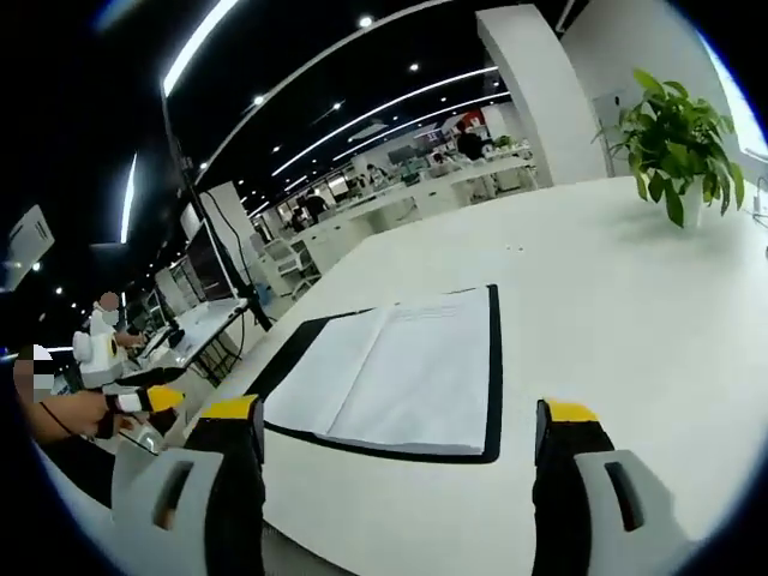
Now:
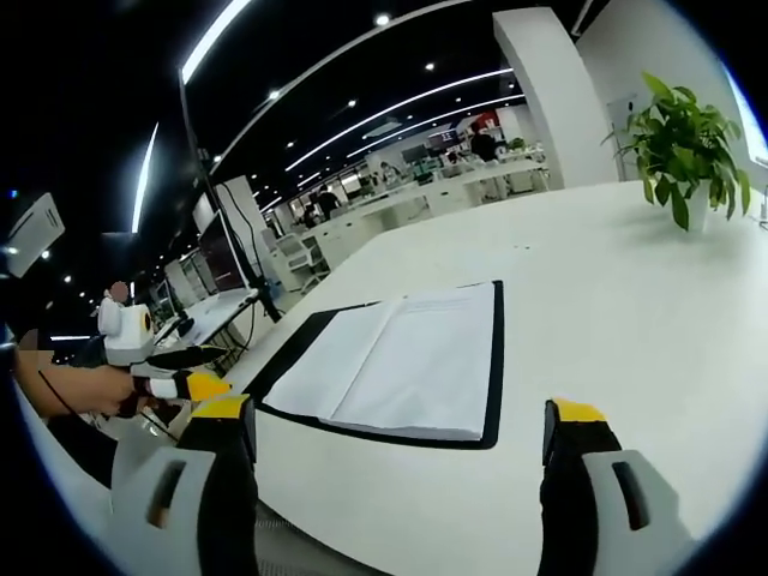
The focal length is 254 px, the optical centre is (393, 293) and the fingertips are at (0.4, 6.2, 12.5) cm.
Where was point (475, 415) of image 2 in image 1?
[475, 429]
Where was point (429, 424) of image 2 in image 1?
[428, 439]
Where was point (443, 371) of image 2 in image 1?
[440, 382]
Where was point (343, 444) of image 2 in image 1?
[341, 460]
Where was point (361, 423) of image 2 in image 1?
[359, 438]
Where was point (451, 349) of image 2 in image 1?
[448, 359]
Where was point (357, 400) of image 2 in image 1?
[353, 413]
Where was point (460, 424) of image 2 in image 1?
[460, 438]
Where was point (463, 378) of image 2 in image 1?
[461, 390]
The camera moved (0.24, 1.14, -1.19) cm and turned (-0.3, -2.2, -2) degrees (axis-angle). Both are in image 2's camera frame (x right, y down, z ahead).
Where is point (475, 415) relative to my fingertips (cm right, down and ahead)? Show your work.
Same point in image 1: (475, 429)
Lens distortion: too large to triangulate
Depth by eye ~ 22.2 cm
Right of the camera ~ 8.1 cm
Down from the camera ~ 12.2 cm
Offset = (right, down, depth) - fingertips = (8.1, 12.2, 22.2) - (0.4, 6.2, 12.5) = (7.7, 6.0, 9.7) cm
Between the fingers? no
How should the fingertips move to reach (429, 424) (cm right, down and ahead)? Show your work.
Same point in image 1: (428, 439)
Lens distortion: too large to triangulate
Depth by eye ~ 23.5 cm
Right of the camera ~ 3.6 cm
Down from the camera ~ 13.5 cm
Offset = (right, down, depth) - fingertips = (3.6, 13.5, 23.5) - (0.4, 6.2, 12.5) = (3.2, 7.3, 11.0) cm
Between the fingers? no
